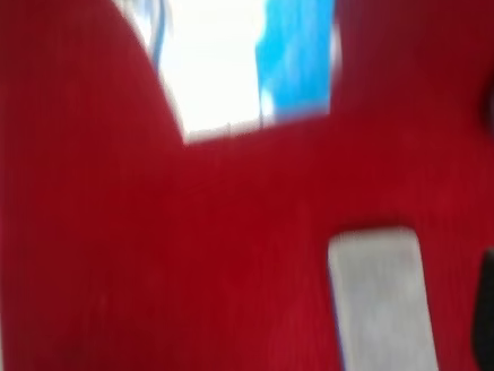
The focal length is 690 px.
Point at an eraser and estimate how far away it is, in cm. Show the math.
Pixel: (383, 316)
Edge pixels: (338, 335), (430, 321)
Apparent size = sqrt((430 - 338)^2 + (335 - 321)^2) = 93 px
Actual size ≈ 5.5 cm
Distance from the camera = focal length * actual size / apparent size = 690 * 5.5 / 93 = 40.8 cm
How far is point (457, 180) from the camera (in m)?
0.460
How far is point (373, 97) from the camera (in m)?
0.467
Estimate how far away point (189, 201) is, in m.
0.441
